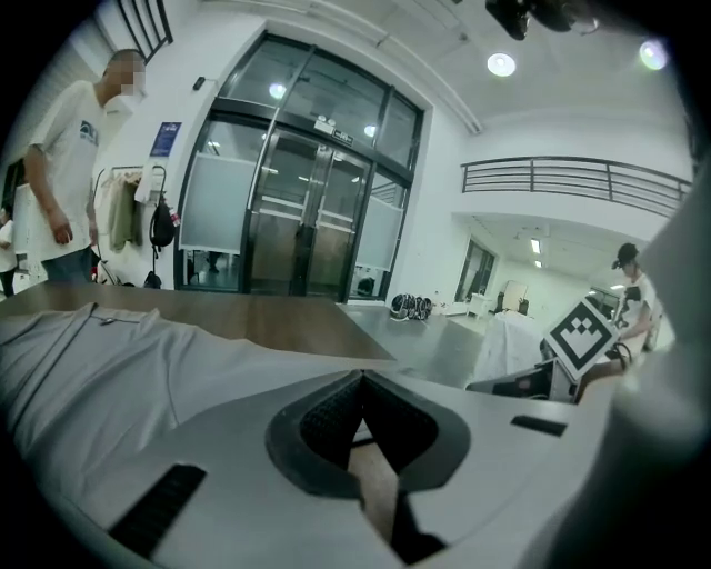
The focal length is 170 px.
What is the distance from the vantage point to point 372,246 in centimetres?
293.9

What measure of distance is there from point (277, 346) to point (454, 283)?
178.30 inches

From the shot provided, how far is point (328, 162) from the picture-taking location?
6.918 ft

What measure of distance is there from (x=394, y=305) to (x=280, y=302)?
8.366 feet

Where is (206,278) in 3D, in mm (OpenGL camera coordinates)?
(-2085, 116, -1834)

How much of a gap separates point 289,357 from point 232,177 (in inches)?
99.35

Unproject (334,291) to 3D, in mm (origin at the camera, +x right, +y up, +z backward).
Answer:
(-398, -83, -2797)

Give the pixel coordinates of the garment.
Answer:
(101,357)

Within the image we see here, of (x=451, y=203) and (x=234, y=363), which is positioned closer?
(x=234, y=363)

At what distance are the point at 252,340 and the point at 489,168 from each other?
4.587 meters

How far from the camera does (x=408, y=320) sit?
284.5cm

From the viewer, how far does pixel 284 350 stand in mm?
275

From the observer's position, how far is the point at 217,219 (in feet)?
5.537

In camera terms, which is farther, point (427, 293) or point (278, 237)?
point (427, 293)

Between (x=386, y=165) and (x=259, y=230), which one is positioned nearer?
(x=259, y=230)

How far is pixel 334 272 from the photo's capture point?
269.9cm

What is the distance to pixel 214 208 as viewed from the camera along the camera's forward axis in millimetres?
1631

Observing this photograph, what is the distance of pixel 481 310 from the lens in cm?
463.7
